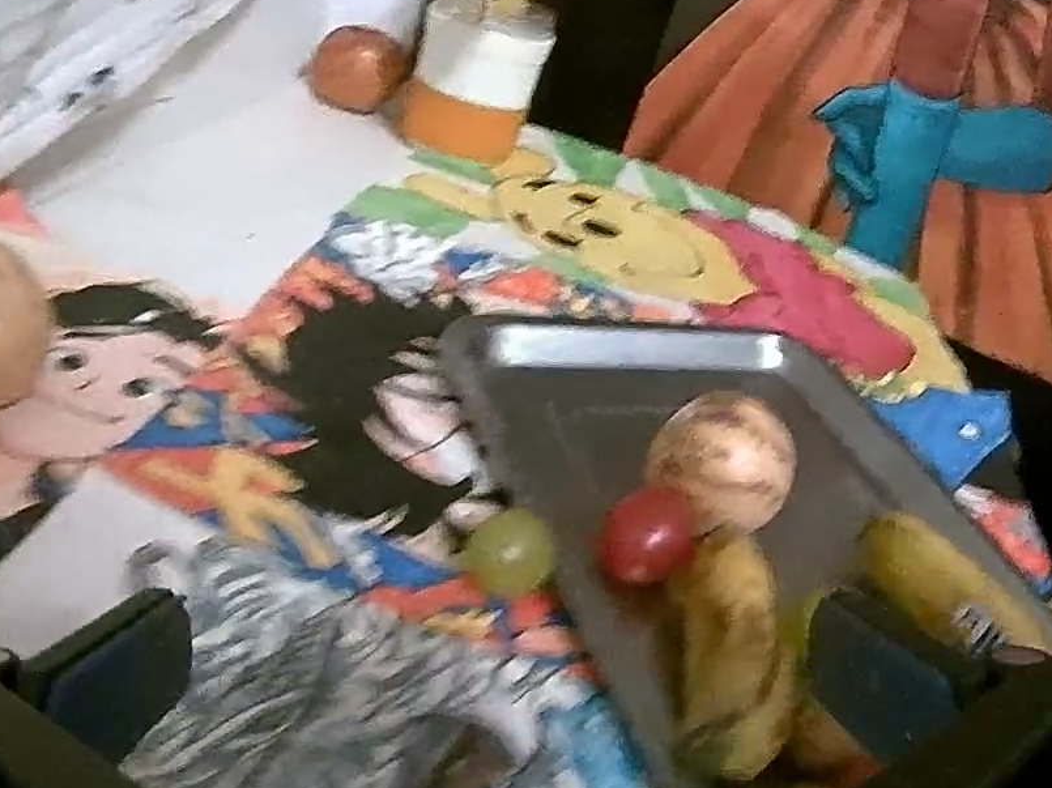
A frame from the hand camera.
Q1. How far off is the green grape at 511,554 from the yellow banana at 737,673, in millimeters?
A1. Approx. 75 mm

